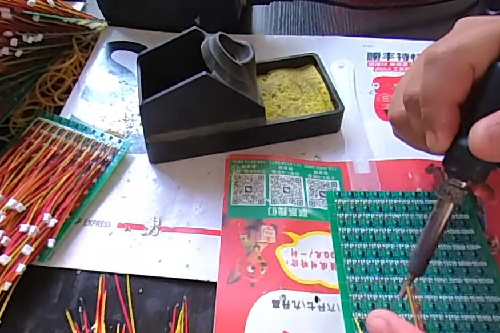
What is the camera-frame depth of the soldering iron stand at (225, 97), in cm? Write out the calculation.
Edge pixels: (139, 114), (332, 81)
Physical size parallel to the image plane ≈ 14.7 cm
Size in the image = √((332 − 139)² + (114 − 81)²) = 196 px
Focal length ≈ 370 px
Distance = focal length × physical size / size in the image = 370 × 14.7 / 196 = 27.8 cm
